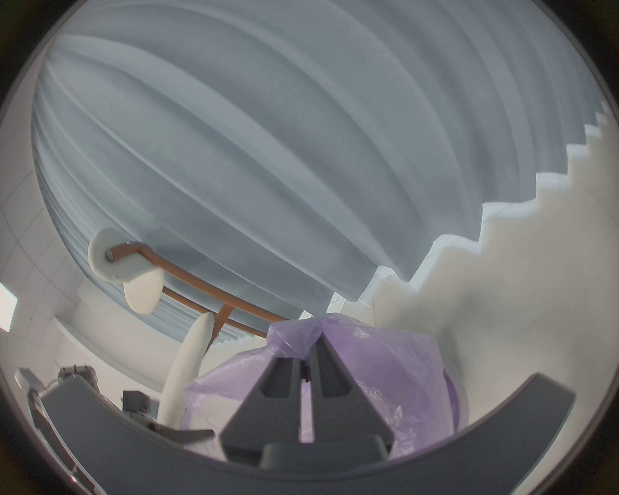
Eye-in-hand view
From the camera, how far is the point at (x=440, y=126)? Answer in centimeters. 17.8 centimeters
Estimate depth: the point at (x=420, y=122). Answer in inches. 7.8 inches
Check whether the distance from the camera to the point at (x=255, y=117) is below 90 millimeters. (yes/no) no
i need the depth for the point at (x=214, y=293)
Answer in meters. 0.398 meters
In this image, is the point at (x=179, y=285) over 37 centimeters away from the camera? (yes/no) yes
